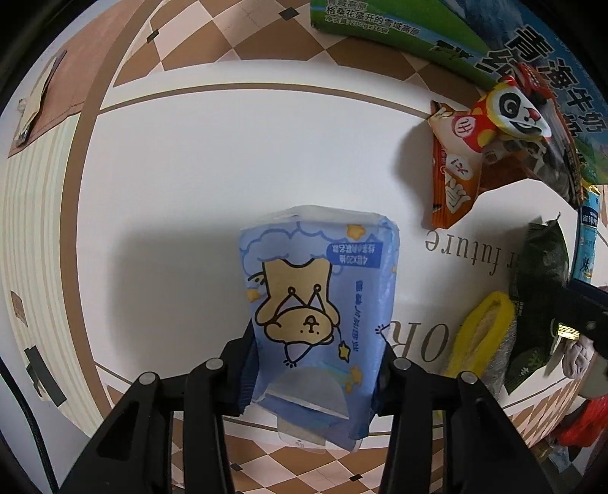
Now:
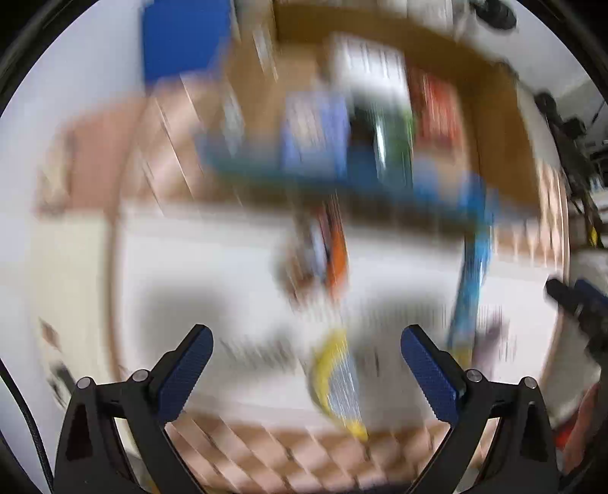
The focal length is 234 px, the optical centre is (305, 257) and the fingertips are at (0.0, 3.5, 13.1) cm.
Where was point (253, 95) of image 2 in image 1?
out of view
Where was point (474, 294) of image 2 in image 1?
[591, 258]
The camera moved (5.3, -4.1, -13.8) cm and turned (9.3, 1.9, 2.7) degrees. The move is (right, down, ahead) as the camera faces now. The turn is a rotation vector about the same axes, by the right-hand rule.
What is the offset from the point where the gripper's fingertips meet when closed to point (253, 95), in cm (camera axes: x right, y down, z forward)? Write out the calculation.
Match in image 1: out of view, so can't triangulate
Estimated depth: about 23.7 cm
Right of the camera: about -6.5 cm
Down from the camera: about -20.4 cm
From the fingertips = (right, down, depth) - fingertips = (-6.5, -20.4, 23.7) - (0.0, 3.5, 13.1) = (-6.5, -23.9, 10.6) cm
Would closing now pinch that exact spot? no
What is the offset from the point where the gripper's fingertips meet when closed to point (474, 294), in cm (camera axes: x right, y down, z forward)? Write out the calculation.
Match in image 1: (591, 258)
Lens distortion: too large to triangulate
Estimated depth: about 24.5 cm
Right of the camera: about 22.1 cm
Down from the camera: about 4.8 cm
From the fingertips = (right, down, depth) - fingertips = (22.1, 4.8, 24.5) - (0.0, 3.5, 13.1) = (22.1, 1.3, 11.4) cm
Would closing now pinch that exact spot? no
